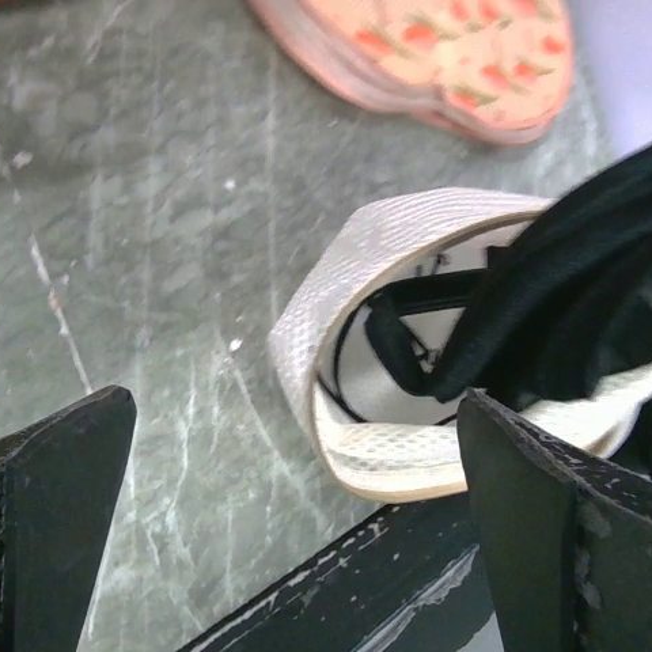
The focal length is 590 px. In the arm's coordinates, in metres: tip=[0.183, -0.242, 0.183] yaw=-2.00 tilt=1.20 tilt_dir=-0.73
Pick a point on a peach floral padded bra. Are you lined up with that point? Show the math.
Peach floral padded bra: at (457, 61)
Going straight down, the gripper lands at: (93, 421)
Error right in the picture ≈ 0.229 m
Error up in the picture ≈ 0.275 m
Picture right, in the arm's axes = (cos(yaw), sin(yaw)) = (cos(-2.00), sin(-2.00)) = (-0.416, -0.909)
Picture up, in the arm's axes = (-sin(yaw), cos(yaw)) = (0.909, -0.416)
Move = error right × picture right + error up × picture up = 0.229 × (-0.416, -0.909) + 0.275 × (0.909, -0.416) = (0.155, -0.323) m
Goal = tip + move = (0.183, -0.242) + (0.155, -0.323) = (0.338, -0.565) m
Length of the move = √(0.155² + (-0.323)²) = 0.358 m
Lined up (within 0.02 m)? 0.358 ≥ 0.02, so no
